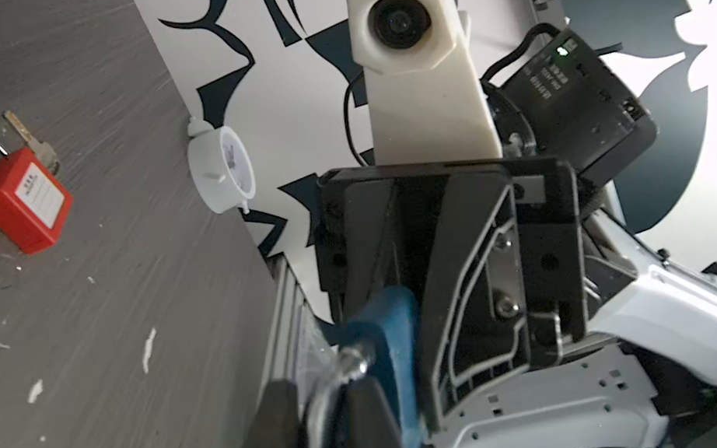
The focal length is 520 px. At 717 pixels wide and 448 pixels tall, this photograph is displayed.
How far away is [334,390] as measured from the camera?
97mm

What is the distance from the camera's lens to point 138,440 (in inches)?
14.32

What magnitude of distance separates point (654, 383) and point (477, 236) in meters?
0.368

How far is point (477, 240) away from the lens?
0.556 feet

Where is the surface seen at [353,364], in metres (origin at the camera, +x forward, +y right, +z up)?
(0.109, -0.001, -0.024)

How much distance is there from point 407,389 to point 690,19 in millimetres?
705

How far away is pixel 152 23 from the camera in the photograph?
2.025 ft

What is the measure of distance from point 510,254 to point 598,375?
13.20 inches

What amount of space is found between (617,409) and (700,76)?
447 mm

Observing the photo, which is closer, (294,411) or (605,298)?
(294,411)

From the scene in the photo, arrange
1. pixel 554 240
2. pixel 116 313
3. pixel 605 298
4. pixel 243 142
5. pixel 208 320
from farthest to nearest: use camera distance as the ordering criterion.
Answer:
pixel 243 142 > pixel 208 320 > pixel 116 313 > pixel 605 298 > pixel 554 240

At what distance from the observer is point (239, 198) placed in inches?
23.17

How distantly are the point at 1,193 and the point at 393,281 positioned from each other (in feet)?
0.765

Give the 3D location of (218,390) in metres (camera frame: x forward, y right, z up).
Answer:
(0.489, -0.125, -0.133)

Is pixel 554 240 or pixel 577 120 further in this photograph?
pixel 577 120

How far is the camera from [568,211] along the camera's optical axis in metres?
0.198

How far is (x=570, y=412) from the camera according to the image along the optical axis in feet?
1.530

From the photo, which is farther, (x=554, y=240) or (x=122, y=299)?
(x=122, y=299)

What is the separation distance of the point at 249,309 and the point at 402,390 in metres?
0.494

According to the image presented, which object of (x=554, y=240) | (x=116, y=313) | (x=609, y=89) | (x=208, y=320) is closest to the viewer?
(x=554, y=240)

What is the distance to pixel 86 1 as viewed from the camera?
444 millimetres

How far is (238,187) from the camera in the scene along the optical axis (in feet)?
1.935

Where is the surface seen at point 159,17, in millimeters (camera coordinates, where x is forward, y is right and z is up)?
(615, -253, 245)
